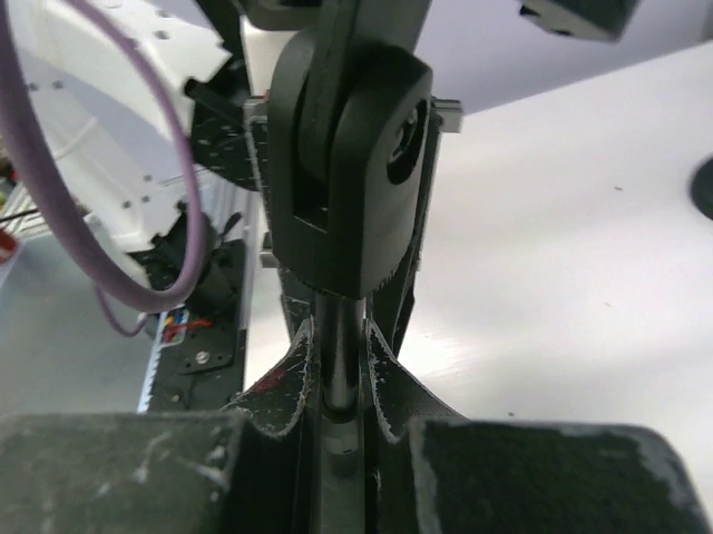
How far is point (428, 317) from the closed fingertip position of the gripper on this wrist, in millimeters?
326

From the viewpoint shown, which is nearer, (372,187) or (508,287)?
(372,187)

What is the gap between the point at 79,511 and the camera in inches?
1.18

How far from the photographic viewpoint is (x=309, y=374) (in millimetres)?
97

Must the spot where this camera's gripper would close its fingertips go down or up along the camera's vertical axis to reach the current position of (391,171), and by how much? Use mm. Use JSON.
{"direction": "up", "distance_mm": 38}

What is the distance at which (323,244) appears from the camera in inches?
3.32

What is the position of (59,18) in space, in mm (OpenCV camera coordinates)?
(-167, -143, 244)

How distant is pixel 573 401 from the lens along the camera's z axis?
1.220 feet

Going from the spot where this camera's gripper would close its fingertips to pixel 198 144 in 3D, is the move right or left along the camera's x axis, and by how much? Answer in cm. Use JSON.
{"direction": "left", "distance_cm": 9.4}

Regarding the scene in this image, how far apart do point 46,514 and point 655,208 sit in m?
0.559

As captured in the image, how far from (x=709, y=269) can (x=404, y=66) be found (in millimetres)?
465

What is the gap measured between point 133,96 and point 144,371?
367 millimetres

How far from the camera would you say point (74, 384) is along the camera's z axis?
0.543m

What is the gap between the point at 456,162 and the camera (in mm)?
598

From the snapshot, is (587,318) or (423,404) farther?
(587,318)

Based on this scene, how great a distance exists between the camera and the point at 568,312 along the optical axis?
422 mm

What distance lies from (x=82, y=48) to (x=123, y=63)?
0.027 metres

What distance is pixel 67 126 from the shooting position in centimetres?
35.6

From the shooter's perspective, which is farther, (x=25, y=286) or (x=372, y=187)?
(x=25, y=286)

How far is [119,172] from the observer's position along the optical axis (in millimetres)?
394

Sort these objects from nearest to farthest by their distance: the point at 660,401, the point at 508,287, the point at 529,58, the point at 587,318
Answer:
the point at 660,401, the point at 587,318, the point at 508,287, the point at 529,58

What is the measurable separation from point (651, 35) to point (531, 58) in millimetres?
177

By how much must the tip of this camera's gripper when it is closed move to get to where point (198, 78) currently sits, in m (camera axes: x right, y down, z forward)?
(-0.088, -0.132, 0.103)

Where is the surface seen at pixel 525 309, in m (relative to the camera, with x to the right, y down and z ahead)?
(0.169, 0.039, 0.437)

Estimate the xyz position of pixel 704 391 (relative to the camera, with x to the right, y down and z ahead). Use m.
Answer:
(0.281, 0.097, 0.348)

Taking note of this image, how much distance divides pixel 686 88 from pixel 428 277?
42.9 cm

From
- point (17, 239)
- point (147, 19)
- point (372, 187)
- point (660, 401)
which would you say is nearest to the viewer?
point (372, 187)
